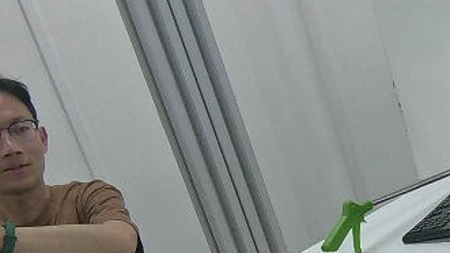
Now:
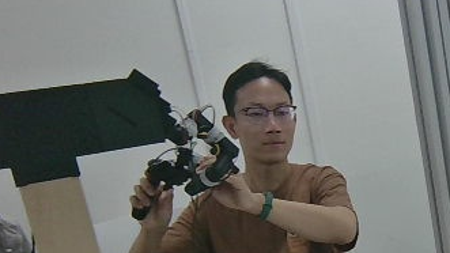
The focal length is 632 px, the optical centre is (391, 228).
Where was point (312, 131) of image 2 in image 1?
[81, 142]
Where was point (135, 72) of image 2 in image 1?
out of view
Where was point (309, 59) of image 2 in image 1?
[59, 59]
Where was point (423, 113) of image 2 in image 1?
[162, 110]
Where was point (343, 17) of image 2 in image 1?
[91, 7]
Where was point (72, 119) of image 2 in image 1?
out of view
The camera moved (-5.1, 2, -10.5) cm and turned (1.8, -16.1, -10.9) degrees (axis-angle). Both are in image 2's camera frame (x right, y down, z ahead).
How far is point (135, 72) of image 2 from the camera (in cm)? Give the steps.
Match in image 1: out of view, so can't triangulate
Estimated depth: about 110.0 cm
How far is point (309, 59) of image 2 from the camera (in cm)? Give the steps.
Match in image 1: (59, 59)
Lens distortion: small
With the camera's turn undone = (59, 59) rotated by (-1.8, 16.1, 10.9) degrees = (293, 56)
Parallax in x = 293 - 309 = -16 px
Pixels from centre = 293 - 391 = -98 px
Depth = (focal length * move right - pixels from centre * move ahead) / parallax = (632 * (-5.1) - (-98) * (-10.5)) / (-16) = (-3223.2 - 1029) / (-16) = -4252.2 / (-16) = 265.8 cm
